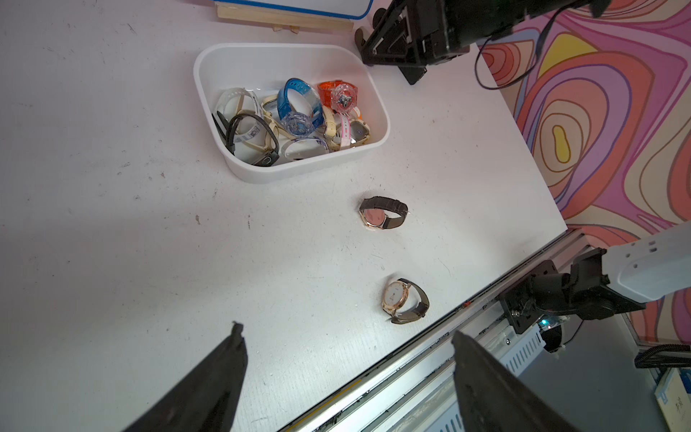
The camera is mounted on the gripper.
Prompt: Robot, how far are your fingertips from the storage box at pixel (255, 66)? No need to be exact.
Response: Estimated at 14 in.

Prompt: does the watch at pixel (397, 291) fall within 4.2 in of gripper tips
Response: No

